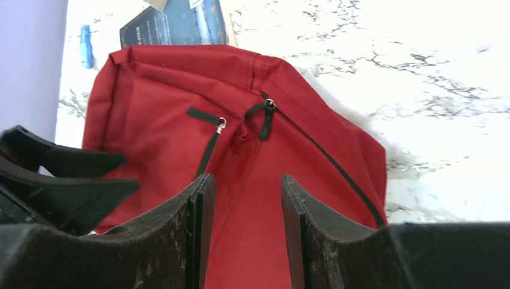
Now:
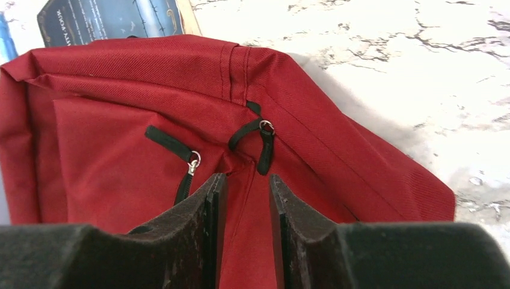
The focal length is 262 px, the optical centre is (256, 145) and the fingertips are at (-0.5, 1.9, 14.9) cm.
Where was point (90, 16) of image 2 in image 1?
[161, 32]
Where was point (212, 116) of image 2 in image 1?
[237, 99]
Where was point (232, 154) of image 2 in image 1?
[247, 124]
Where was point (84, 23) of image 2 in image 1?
[156, 36]
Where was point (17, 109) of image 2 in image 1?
[108, 84]
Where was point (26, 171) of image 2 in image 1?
[100, 129]
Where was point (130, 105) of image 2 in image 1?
[182, 88]
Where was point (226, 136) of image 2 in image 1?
[244, 112]
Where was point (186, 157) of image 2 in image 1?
[216, 122]
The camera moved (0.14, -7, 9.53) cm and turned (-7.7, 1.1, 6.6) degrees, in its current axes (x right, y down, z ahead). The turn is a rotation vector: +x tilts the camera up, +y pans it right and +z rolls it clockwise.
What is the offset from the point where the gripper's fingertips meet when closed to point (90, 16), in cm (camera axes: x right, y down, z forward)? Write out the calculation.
Match in image 1: (161, 32)
Lens distortion: small
Without the rotation = (161, 32) rotated by (7.7, -1.1, -6.6) degrees = (133, 0)
Shift in x = 133 - 90 = 43 px
Pixels from centre = 133 - 256 = -123 px
Depth = (focal length * move right - pixels from centre * move ahead) / shift = (262 * 0.14 - (-123) * 9.53) / 43 = (36.68 - (-1172.19)) / 43 = 1208.87 / 43 = 28.1 cm
Right of the camera ~ -18.1 cm
Down from the camera ~ -14.1 cm
Offset = (right, down, depth) - fingertips = (-18.1, -14.1, 28.1) - (-0.5, 1.9, 14.9) = (-17.6, -16.0, 13.2) cm
Is that point where the fingertips would close? no
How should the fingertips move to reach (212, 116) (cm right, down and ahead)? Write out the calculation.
Match in image 1: (237, 99)
Lens distortion: small
Without the rotation = (237, 99) rotated by (7.7, -1.1, -6.6) degrees = (224, 64)
Shift in y = 64 - 116 = -52 px
Pixels from centre = 64 - 145 = -81 px
Depth = (focal length * move down - pixels from centre * move ahead) / shift = (262 * (-7) - (-81) * 9.53) / (-52) = (-1834 - (-771.93)) / (-52) = -1062.07 / (-52) = 20.4 cm
Right of the camera = (x - centre x) * depth / focal length = (212 - 256) * 20.4 / 262 = -3.4 cm
Down from the camera = (y - centre y) * depth / focal length = (116 - 145) * 20.4 / 262 = -2.3 cm
Offset = (right, down, depth) - fingertips = (-3.4, -2.3, 20.4) - (-0.5, 1.9, 14.9) = (-2.9, -4.2, 5.5) cm
Is that point where the fingertips would close? no
